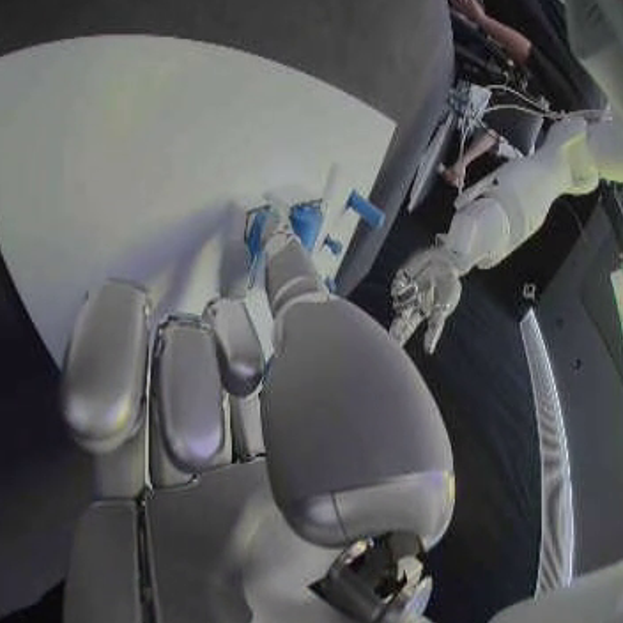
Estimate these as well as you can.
1. What's the depth of the point at <301, 135> in this frame?
Approximately 0.147m.
2. In three-dimensional space, how far apart are the point at <184, 172> and the point at <363, 161>?
Approximately 0.222m.
3. The point at <184, 172> is how far from the camera?
Approximately 0.091m.
4. I'd like the distance from the camera to the point at <126, 193>.
Approximately 0.071m.
5. Depth estimate for the point at <363, 161>, please.
Approximately 0.257m.
6. So how far away from us is the point at <363, 107> in this picture?
Approximately 0.197m.
7. How far does the camera sit from the point at <82, 177>?
Approximately 0.052m.
8. What's the distance between the point at <363, 107> and the point at <126, 193>?
Approximately 0.212m.
